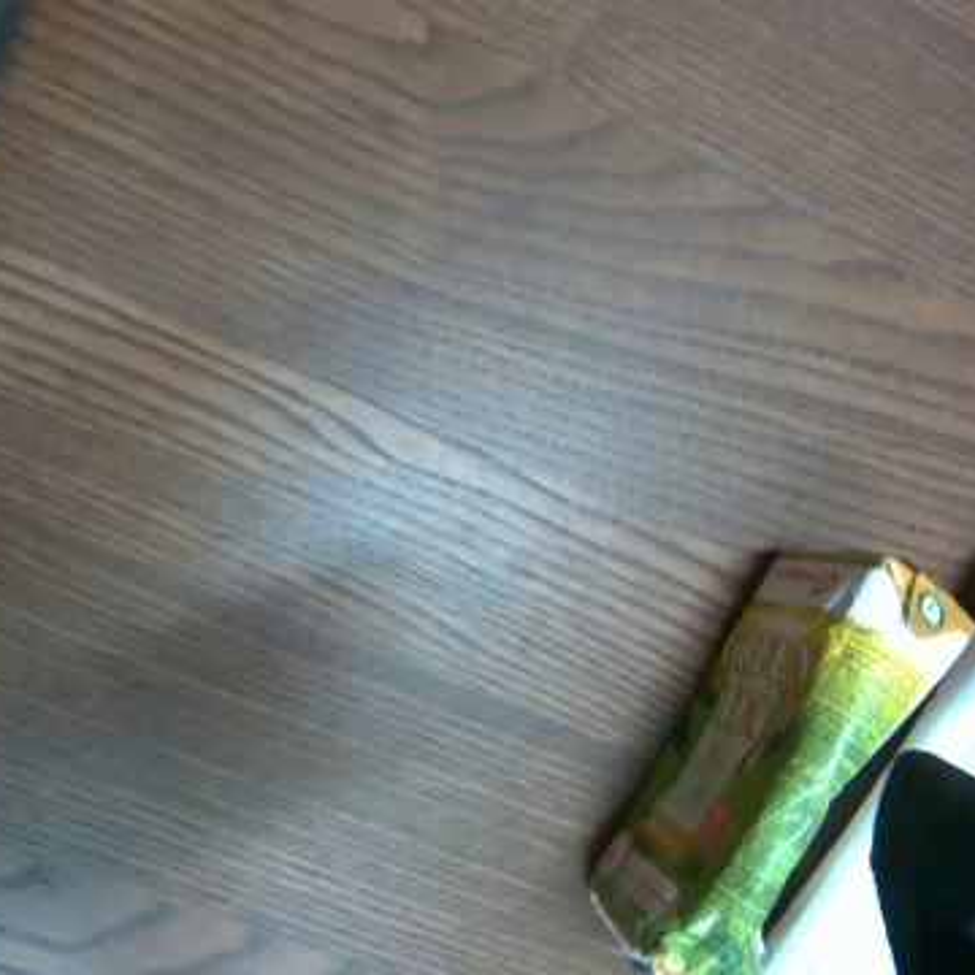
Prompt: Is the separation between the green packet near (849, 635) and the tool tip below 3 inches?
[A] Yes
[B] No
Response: [B]

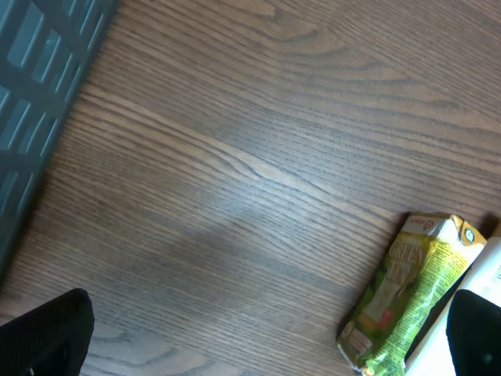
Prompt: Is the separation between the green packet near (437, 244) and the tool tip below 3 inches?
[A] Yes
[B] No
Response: [B]

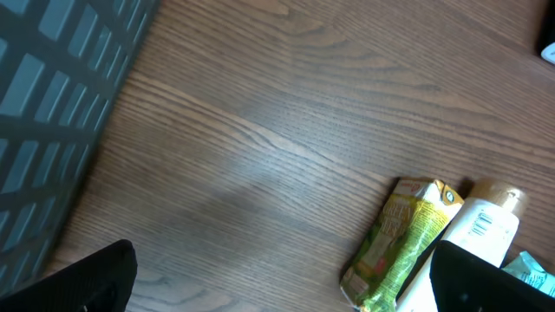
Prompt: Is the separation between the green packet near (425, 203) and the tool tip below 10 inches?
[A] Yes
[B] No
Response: [A]

